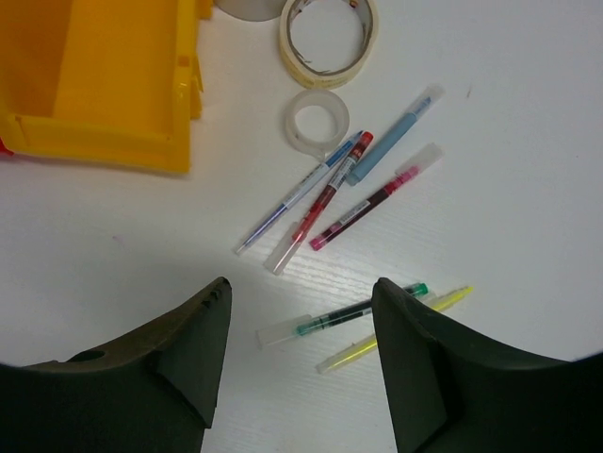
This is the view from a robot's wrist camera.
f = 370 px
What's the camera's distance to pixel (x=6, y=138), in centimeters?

23.4

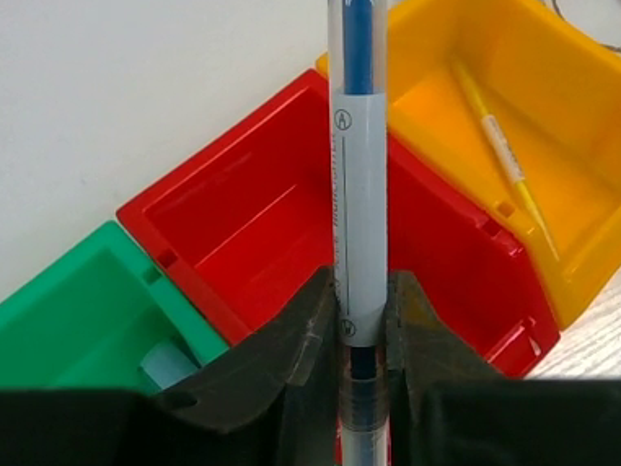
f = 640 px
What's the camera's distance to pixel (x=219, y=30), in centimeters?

43.0

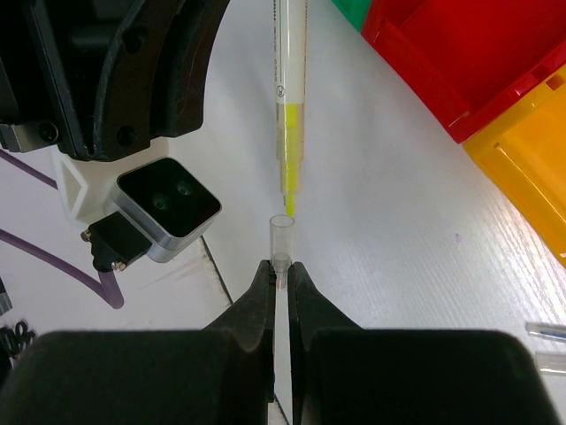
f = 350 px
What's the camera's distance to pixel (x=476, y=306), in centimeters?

30.0

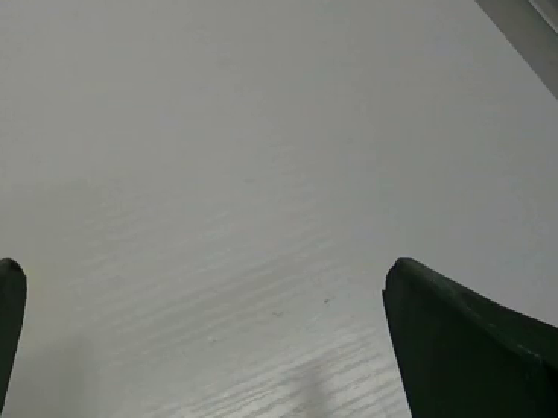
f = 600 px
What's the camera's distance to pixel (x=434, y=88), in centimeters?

25.7

